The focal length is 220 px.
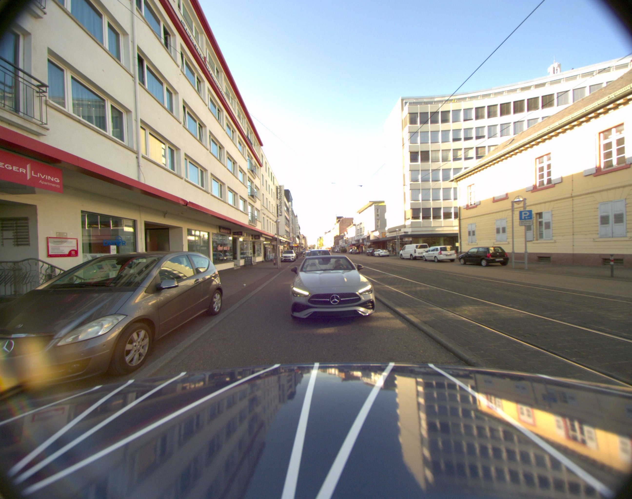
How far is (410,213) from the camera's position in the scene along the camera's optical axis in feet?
123

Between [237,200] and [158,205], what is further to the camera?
[237,200]

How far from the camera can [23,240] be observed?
5171 mm

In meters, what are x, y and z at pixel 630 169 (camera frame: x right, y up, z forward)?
(16.13, 4.23, 11.42)

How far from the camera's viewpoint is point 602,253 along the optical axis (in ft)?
41.5

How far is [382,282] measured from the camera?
10312 mm

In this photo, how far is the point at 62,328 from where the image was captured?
2506mm

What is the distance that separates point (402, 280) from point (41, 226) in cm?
1206

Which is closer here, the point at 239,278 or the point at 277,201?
the point at 239,278

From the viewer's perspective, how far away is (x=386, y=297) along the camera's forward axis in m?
7.02

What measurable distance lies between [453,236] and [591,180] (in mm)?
24970

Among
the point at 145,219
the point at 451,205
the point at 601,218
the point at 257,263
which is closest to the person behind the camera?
the point at 145,219

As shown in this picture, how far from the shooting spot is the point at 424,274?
12491mm

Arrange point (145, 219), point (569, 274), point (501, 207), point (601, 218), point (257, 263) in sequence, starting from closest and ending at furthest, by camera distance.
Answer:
1. point (145, 219)
2. point (569, 274)
3. point (601, 218)
4. point (501, 207)
5. point (257, 263)

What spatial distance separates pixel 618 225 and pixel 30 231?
23889 mm

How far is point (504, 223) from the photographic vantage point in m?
19.0

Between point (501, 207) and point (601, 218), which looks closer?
point (601, 218)

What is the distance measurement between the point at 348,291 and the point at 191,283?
3233mm

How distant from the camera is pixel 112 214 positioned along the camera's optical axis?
727 cm

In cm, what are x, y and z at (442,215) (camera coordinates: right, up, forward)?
(2098, 613, 3726)

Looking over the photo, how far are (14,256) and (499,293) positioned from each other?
521 inches

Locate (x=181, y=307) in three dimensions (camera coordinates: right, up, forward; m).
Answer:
(-2.44, -0.99, 3.98)

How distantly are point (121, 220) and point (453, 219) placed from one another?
41756mm
